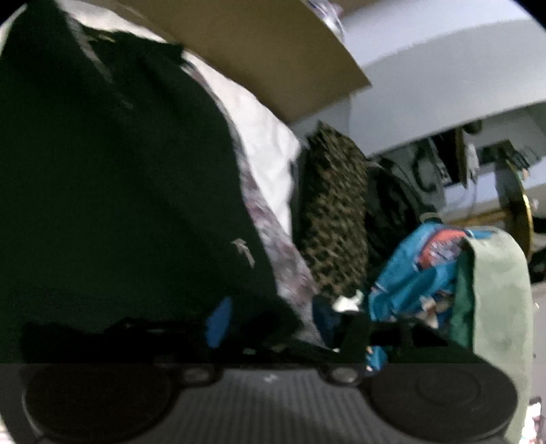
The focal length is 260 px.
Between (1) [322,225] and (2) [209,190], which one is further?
(1) [322,225]

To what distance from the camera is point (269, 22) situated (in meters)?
0.306

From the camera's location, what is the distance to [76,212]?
16.5cm

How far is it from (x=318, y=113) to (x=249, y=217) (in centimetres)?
31.3

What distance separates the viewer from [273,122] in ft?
1.456

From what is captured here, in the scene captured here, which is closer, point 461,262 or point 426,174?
point 461,262

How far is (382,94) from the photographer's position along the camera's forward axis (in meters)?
0.440

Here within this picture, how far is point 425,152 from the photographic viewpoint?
26.97 inches

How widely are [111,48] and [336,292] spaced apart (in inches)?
19.05

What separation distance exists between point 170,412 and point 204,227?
0.233 m

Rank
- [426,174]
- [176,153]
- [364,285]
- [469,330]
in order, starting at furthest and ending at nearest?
[426,174] → [364,285] → [469,330] → [176,153]

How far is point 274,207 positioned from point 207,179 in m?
0.129

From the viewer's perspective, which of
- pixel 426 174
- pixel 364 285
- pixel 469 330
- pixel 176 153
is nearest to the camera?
pixel 176 153

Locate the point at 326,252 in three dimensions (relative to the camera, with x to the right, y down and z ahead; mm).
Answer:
(91, 27, 380)

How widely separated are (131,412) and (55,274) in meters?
0.169

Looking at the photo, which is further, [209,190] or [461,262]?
[461,262]

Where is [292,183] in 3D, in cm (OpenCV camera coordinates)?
(4.3, -8.8, 41.8)

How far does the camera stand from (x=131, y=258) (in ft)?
0.651

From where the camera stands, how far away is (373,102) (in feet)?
1.516

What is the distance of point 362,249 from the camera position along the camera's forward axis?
44.8 centimetres

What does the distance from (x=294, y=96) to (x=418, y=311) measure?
51.8 cm

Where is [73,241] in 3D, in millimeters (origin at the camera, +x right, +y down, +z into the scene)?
(-159, 5, 158)

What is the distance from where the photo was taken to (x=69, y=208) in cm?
16.0
